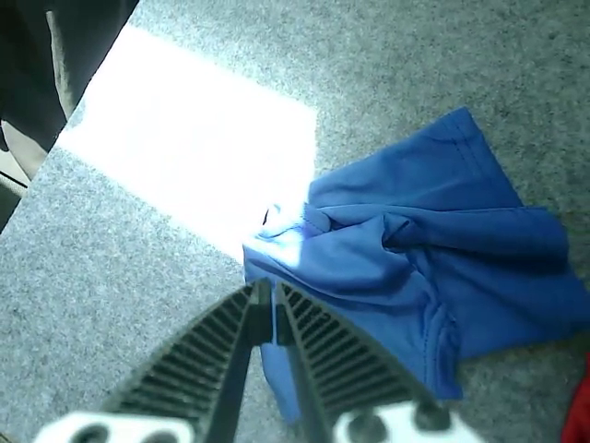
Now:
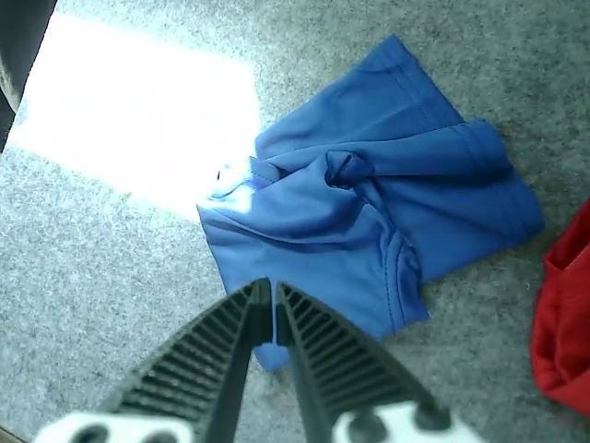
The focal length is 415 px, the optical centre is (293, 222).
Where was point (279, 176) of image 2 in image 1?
[330, 227]
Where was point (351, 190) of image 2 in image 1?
[404, 255]
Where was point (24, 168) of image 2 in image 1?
[69, 170]
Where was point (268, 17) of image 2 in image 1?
[340, 67]
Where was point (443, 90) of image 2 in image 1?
[505, 170]
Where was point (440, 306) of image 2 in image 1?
[472, 386]
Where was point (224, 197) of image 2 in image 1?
[272, 238]
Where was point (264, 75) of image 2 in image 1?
[327, 122]
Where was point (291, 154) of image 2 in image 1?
[347, 208]
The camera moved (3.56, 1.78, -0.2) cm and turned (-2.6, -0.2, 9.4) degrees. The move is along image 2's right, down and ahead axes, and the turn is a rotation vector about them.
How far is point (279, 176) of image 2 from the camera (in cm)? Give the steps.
Match in image 1: (330, 227)
Lens distortion: small
Corrected for the turn = (330, 227) rotated by (2.6, 0.2, -9.4) degrees = (330, 202)
Shift in x = 330 − 279 = 51 px
Pixels from centre = 330 − 293 = 37 px
Depth = (focal length × move right − pixels from centre × move ahead) ÷ shift = (415 × 3.56 − 37 × (-0.2)) ÷ 51 = (1477.4 − (-7.4)) ÷ 51 = 1484.8 ÷ 51 = 29.1 cm
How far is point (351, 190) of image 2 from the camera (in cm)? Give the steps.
Match in image 1: (404, 255)
Lens distortion: small
Corrected for the turn = (404, 255) rotated by (2.6, 0.2, -9.4) degrees = (408, 218)
Shift in x = 408 − 351 = 57 px
Pixels from centre = 408 − 293 = 115 px
Depth = (focal length × move right − pixels from centre × move ahead) ÷ shift = (415 × 3.56 − 115 × (-0.2)) ÷ 57 = (1477.4 − (-23)) ÷ 57 = 1500.4 ÷ 57 = 26.3 cm
